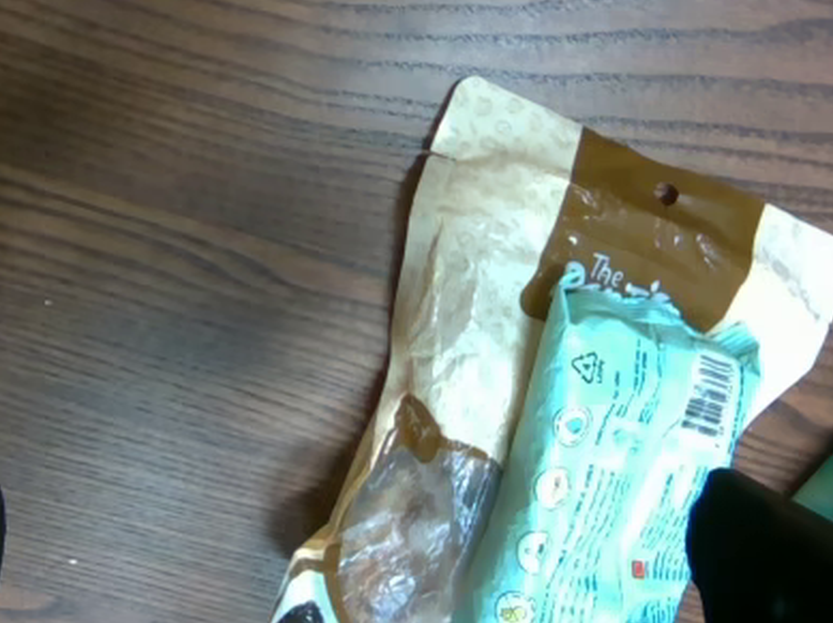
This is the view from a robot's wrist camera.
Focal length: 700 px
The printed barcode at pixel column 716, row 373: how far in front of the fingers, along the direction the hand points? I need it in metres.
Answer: The printed barcode at pixel column 716, row 373 is 0.107 m ahead.
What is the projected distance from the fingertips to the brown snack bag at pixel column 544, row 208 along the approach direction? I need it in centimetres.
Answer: Estimated 12.9 cm.
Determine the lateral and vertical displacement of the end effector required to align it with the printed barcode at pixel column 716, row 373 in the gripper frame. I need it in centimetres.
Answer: The gripper should go 12.3 cm right and 5.4 cm down.
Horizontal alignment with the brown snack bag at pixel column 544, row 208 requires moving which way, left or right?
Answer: Should be right.
